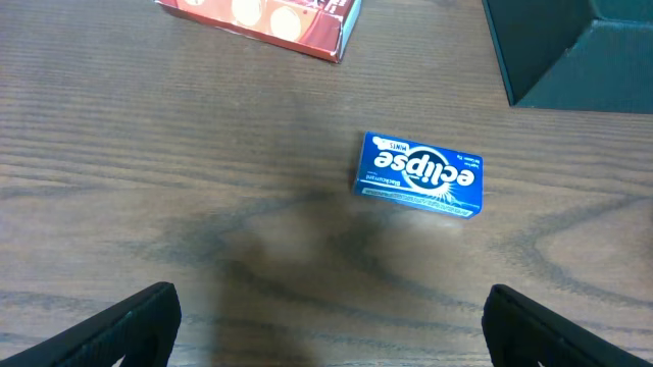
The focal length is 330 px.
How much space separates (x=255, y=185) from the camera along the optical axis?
0.21 m

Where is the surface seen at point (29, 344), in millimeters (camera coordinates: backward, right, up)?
(-167, -153, -81)

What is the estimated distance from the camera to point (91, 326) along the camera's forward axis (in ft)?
0.22

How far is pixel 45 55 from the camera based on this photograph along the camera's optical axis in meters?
0.24

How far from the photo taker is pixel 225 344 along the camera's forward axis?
0.573 ft

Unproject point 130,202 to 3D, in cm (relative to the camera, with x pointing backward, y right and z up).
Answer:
(-20.0, -12.1, -1.1)

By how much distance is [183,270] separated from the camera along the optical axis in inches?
7.38

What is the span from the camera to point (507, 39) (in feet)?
0.86

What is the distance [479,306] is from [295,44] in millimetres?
213

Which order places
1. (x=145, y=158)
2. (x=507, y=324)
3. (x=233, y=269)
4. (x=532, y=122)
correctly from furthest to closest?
(x=532, y=122) → (x=145, y=158) → (x=233, y=269) → (x=507, y=324)

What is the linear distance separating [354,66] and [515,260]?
177mm

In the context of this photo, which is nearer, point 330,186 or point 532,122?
point 330,186

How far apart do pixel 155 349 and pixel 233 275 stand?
4.05 inches

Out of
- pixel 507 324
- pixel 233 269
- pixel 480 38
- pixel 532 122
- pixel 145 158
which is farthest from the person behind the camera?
pixel 480 38

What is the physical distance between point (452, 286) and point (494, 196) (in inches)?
2.76

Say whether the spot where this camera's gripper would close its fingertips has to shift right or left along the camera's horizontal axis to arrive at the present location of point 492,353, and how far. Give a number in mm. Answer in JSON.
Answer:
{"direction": "right", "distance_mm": 45}

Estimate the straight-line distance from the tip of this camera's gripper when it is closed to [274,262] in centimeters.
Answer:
10.4

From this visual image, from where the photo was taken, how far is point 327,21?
22.2 cm

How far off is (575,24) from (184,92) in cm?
25.1

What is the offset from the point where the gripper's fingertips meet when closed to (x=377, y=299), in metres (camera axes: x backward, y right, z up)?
(-0.095, 0.028, -0.032)

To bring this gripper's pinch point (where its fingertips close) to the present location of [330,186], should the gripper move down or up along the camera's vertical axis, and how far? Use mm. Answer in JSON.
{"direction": "up", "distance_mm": 33}

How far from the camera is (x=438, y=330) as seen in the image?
186 mm

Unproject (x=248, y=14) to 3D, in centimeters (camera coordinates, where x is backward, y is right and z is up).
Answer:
(-23.3, -5.7, 12.0)

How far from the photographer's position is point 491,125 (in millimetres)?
245

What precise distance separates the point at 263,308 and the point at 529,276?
16.1 cm

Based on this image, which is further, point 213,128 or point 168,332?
point 213,128

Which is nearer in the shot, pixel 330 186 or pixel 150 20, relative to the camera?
pixel 330 186
